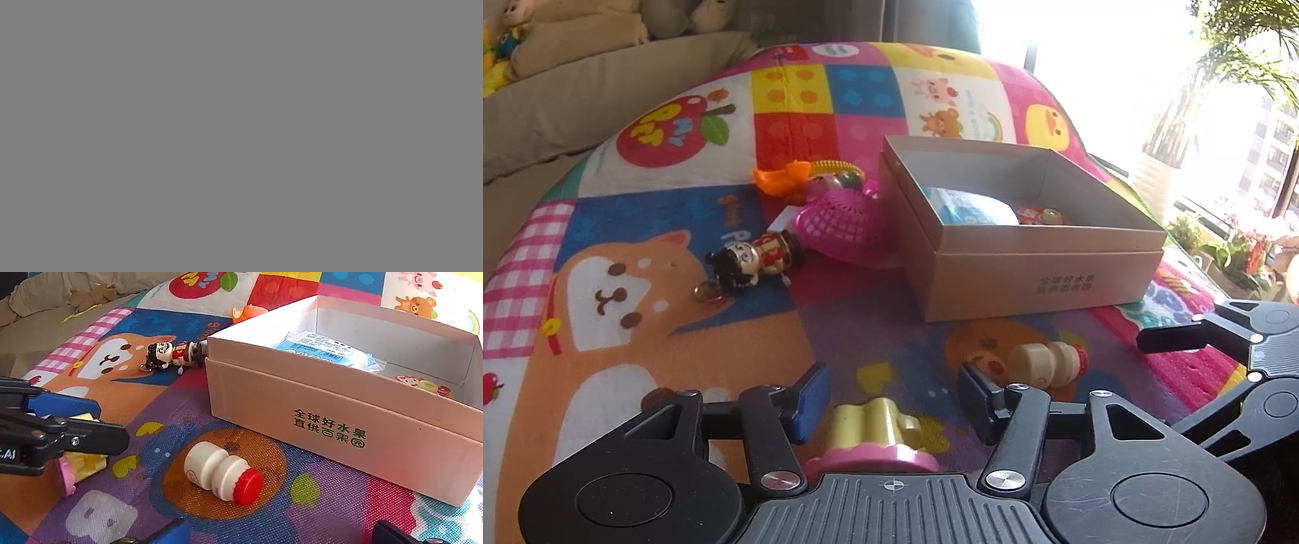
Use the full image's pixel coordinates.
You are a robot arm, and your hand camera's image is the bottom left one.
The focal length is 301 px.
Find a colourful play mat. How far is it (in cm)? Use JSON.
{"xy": [316, 541], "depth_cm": 15.5}
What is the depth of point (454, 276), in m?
0.380
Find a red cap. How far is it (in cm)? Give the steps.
Pixel: (248, 487)
Edges: (240, 504), (257, 470)
Apparent size = √((257 - 240)² + (504 - 470)²) = 38 px
True size ≈ 2.1 cm
Distance from the camera = focal length × true size / apparent size = 301 × 2.1 / 38 = 16.6 cm
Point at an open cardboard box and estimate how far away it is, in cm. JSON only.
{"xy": [357, 424], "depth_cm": 17.3}
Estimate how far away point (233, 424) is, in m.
0.234
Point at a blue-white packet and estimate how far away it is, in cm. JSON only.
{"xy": [325, 348], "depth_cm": 23.9}
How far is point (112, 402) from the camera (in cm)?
26.5
